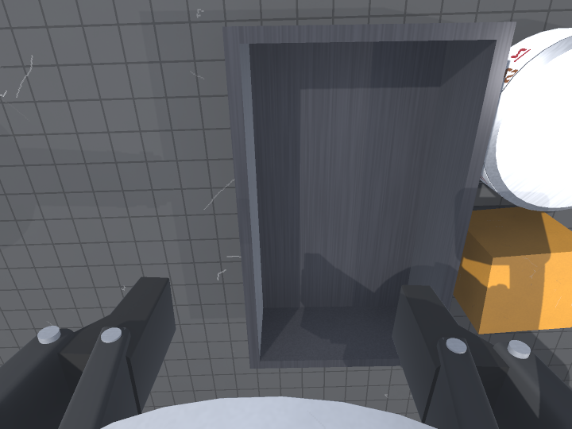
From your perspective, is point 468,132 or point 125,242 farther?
point 125,242

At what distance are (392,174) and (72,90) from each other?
0.177m

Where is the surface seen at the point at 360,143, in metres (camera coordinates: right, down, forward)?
(0.041, -0.039, 0.204)

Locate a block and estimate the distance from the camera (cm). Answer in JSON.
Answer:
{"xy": [515, 272], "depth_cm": 18.6}

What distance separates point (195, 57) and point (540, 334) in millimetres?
298

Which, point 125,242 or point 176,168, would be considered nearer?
point 176,168

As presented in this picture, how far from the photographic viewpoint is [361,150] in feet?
0.677

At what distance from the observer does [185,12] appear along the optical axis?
178mm

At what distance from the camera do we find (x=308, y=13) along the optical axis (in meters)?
0.179

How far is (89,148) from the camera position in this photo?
207 millimetres

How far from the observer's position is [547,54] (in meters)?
0.158

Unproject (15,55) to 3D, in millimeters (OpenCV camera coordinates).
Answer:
(-135, -79, 186)

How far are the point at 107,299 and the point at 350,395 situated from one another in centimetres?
20.0

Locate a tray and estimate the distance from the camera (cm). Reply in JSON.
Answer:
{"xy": [354, 175], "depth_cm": 21.3}

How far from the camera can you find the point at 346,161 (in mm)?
209

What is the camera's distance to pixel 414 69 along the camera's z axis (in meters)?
0.188

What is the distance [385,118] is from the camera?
19.9 cm

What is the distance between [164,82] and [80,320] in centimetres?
17.9

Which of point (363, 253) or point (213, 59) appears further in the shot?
point (363, 253)

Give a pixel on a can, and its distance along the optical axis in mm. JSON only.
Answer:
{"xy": [534, 125], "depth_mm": 169}
